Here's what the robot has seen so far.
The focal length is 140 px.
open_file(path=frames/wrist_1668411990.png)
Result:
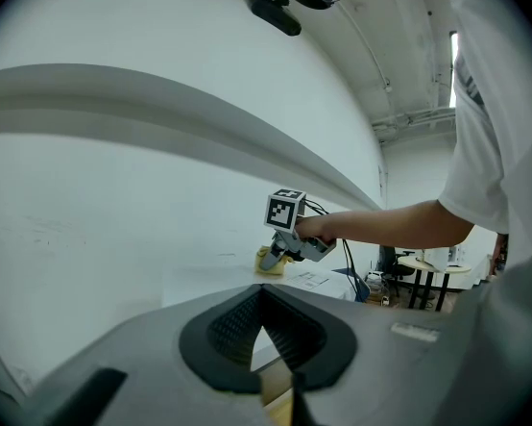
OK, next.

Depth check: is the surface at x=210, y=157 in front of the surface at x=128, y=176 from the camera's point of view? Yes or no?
No
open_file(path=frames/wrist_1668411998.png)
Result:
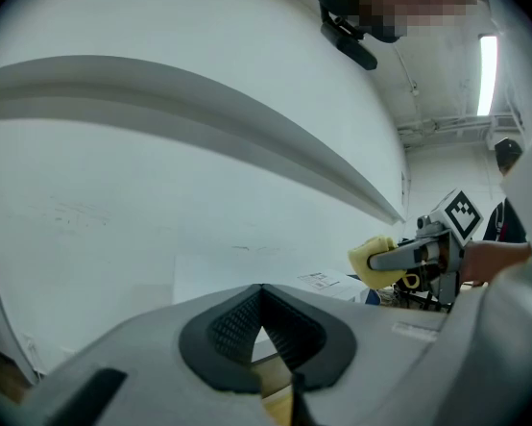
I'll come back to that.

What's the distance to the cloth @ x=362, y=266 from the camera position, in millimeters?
195 millimetres
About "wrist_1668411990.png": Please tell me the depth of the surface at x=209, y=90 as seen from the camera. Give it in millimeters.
346 millimetres
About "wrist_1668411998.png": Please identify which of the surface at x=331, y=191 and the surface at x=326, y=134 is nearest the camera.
The surface at x=326, y=134
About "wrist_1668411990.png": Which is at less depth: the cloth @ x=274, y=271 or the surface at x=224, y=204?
The cloth @ x=274, y=271
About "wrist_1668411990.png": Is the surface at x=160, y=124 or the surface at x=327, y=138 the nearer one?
The surface at x=160, y=124
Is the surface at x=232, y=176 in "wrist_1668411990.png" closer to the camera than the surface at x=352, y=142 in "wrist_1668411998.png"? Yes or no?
Yes
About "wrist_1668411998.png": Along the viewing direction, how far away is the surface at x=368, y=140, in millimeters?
916 millimetres
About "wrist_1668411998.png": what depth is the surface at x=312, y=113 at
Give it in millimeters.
558 millimetres
